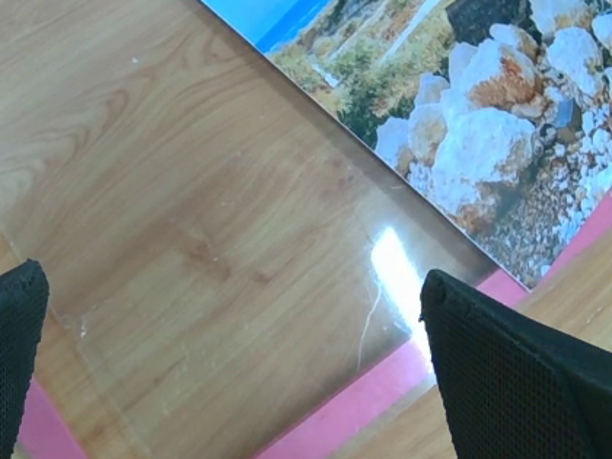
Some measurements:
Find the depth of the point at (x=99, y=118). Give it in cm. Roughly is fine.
Around 33cm.
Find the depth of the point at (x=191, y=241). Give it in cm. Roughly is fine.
Around 33cm.
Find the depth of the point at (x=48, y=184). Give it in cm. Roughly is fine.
Around 32cm.
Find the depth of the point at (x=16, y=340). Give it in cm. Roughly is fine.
Around 13cm.
